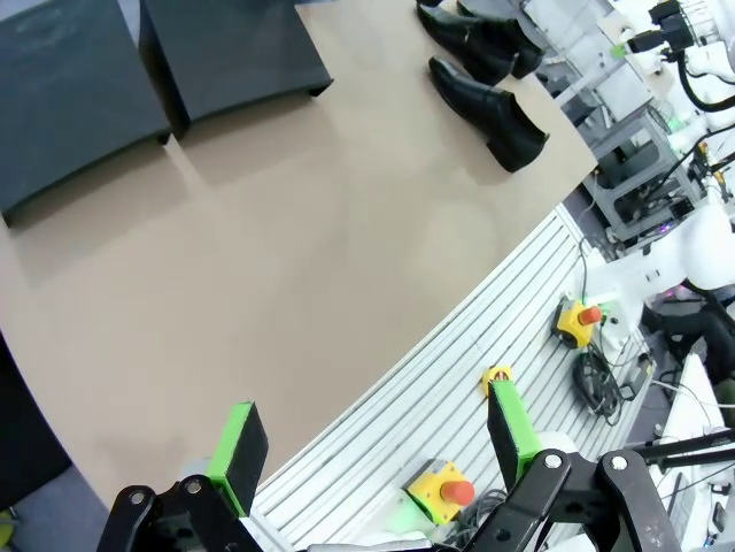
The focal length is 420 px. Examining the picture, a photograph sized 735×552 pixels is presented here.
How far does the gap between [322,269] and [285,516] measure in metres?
0.347

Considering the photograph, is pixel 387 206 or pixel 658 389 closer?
pixel 387 206

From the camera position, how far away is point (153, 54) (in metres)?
0.447

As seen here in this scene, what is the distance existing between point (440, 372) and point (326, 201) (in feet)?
1.157

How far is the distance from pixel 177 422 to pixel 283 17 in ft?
1.739

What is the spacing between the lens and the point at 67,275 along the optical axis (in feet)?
1.180

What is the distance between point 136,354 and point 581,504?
41.0cm

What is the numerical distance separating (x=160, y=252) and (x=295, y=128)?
260 mm

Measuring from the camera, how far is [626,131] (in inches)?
83.40

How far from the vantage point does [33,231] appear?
352mm

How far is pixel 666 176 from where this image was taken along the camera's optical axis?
80.46 inches

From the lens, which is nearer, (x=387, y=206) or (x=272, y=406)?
(x=272, y=406)

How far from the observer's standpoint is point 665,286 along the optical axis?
2.529ft

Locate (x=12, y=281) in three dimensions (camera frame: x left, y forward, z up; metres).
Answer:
(0.383, 0.326, 0.002)

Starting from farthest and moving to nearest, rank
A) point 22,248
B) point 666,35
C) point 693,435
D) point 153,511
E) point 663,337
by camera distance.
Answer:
1. point 663,337
2. point 693,435
3. point 666,35
4. point 22,248
5. point 153,511

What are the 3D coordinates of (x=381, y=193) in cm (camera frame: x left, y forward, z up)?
(-1.6, 58.3, 12.7)

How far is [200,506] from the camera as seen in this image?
9.0cm

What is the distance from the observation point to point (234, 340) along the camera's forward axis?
428 millimetres

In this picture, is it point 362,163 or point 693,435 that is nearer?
point 362,163

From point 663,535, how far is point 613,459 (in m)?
0.029

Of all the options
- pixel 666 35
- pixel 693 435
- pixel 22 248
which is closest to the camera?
pixel 22 248

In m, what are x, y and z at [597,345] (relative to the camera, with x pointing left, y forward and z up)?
(-0.545, 0.895, -0.149)

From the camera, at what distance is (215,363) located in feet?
1.342
